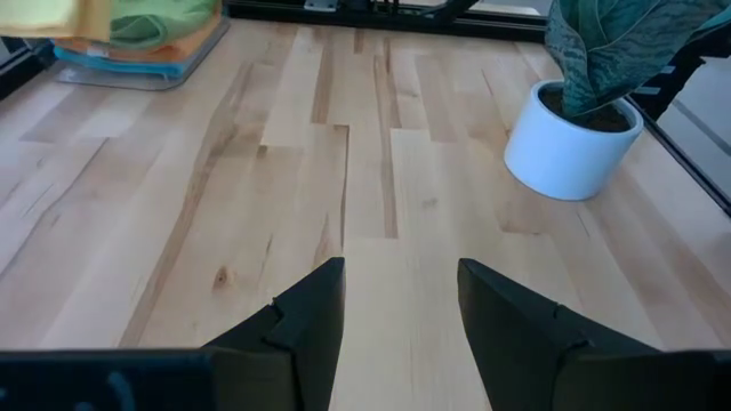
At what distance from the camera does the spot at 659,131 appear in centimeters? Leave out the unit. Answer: 44.5
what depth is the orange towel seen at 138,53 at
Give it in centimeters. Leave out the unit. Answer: 40.8
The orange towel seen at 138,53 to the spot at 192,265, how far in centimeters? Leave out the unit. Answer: 28.8
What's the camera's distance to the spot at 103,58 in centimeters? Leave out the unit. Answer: 41.0
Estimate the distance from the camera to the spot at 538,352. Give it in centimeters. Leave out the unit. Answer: 6.4
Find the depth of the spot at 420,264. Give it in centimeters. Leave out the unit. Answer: 28.3
